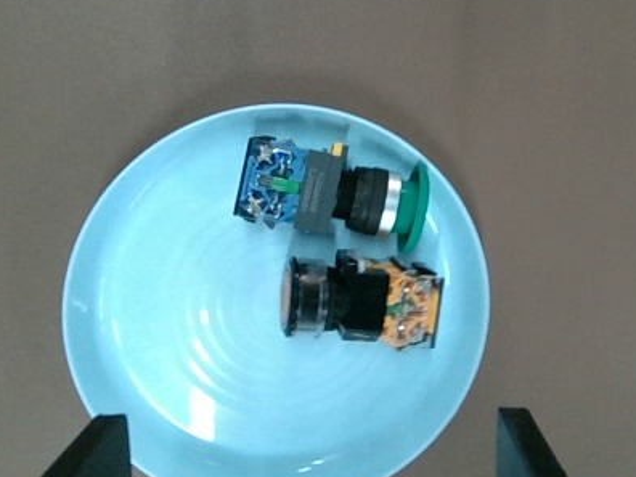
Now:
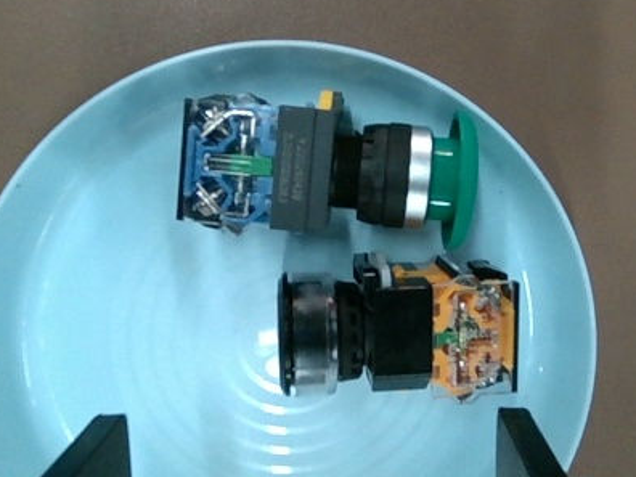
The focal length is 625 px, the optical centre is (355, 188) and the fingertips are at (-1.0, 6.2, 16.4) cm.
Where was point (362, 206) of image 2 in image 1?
[351, 219]
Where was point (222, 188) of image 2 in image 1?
[264, 198]
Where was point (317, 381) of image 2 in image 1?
[310, 330]
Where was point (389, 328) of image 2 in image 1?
[360, 300]
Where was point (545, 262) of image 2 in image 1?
[461, 267]
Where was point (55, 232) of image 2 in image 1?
[134, 213]
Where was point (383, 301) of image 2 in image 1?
[358, 281]
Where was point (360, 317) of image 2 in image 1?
[342, 290]
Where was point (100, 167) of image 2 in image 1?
[171, 173]
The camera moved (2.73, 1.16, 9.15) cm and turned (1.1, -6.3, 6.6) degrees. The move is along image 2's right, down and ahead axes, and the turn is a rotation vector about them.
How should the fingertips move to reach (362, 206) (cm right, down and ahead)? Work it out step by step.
In image 1: (351, 219)
Lens distortion: small
Corrected for the turn = (351, 219) rotated by (-1.1, 6.3, -6.6) degrees = (424, 228)
Disparity in x = 424 - 362 = 62 px
Pixels from centre = 424 - 355 = 69 px
Depth = (focal length · move right - pixels from centre · move ahead) / disparity = (625 · 2.73 - 69 · 9.15) / 62 = (1706.25 - 631.35) / 62 = 1074.9 / 62 = 17.3 cm
Right of the camera = (x - centre x) · depth / focal length = (362 - 355) · 17.3 / 625 = 0.2 cm
Down from the camera = (y - centre y) · depth / focal length = (206 - 188) · 17.3 / 625 = 0.5 cm
From the fingertips = (right, down, depth) - fingertips = (0.2, 0.5, 17.3) - (-1.0, 6.2, 16.4) = (1.2, -5.7, 0.9) cm
Would closing now pinch that exact spot? no
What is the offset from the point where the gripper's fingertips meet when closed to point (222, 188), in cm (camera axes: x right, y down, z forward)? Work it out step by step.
In image 1: (264, 198)
Lens distortion: small
Corrected for the turn = (264, 198) rotated by (-1.1, 6.3, -6.6) degrees = (336, 216)
Disparity in x = 336 - 222 = 114 px
Pixels from centre = 336 - 355 = -19 px
Depth = (focal length · move right - pixels from centre · move ahead) / disparity = (625 · 2.73 - (-19) · 9.15) / 114 = (1706.25 - (-173.85)) / 114 = 1880.1 / 114 = 16.5 cm
Right of the camera = (x - centre x) · depth / focal length = (222 - 355) · 16.5 / 625 = -3.5 cm
Down from the camera = (y - centre y) · depth / focal length = (188 - 188) · 16.5 / 625 = 0.0 cm
From the fingertips = (right, down, depth) - fingertips = (-3.5, 0.0, 16.5) - (-1.0, 6.2, 16.4) = (-2.5, -6.2, 0.1) cm
Would closing now pinch that exact spot? no
